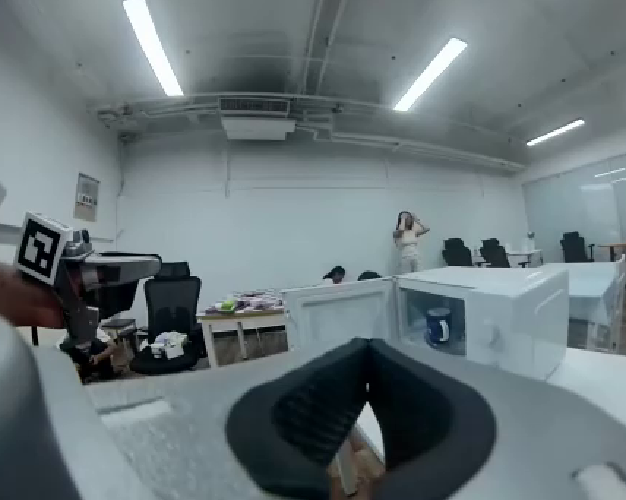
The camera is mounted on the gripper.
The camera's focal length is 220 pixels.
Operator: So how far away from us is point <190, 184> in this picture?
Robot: approx. 3.41 meters
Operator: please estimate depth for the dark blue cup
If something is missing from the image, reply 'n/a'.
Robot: approx. 0.58 meters
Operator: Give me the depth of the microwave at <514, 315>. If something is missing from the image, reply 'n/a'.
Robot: approx. 0.28 meters
